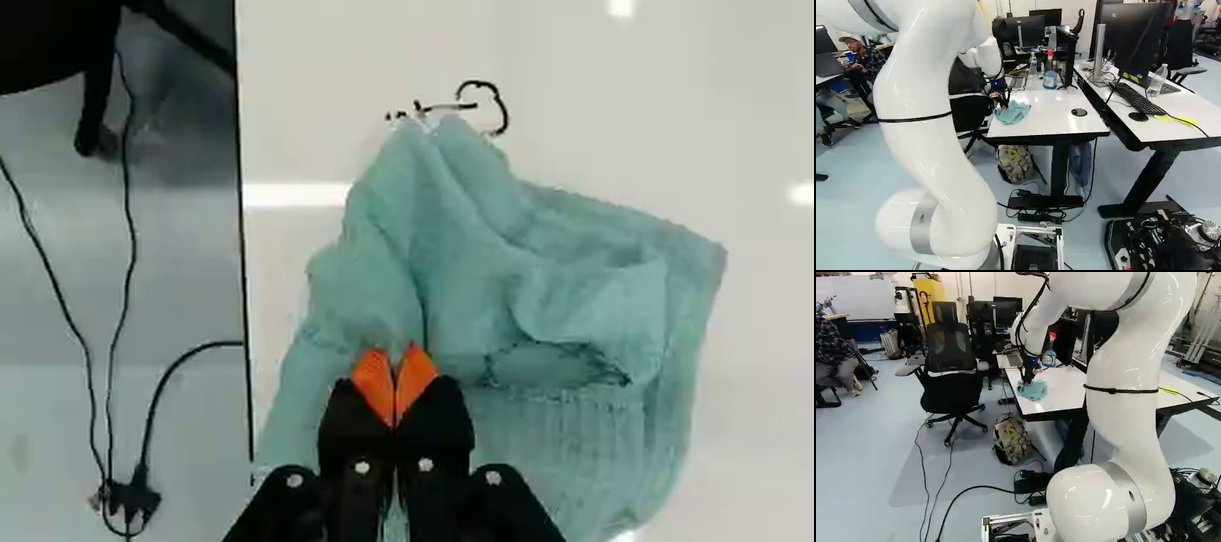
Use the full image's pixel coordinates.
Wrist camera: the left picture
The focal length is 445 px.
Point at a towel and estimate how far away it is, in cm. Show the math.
Position in the image: (529, 289)
Endpoints: (306, 284), (695, 381)
Apparent span = sqrt((695 - 306)^2 + (381 - 284)^2) = 401 px
True span ≈ 19.3 cm
Depth = focal length * true span / apparent span = 445 * 19.3 / 401 = 21.4 cm
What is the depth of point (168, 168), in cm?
98.2
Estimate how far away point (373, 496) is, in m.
0.118
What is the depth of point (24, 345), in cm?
99.9
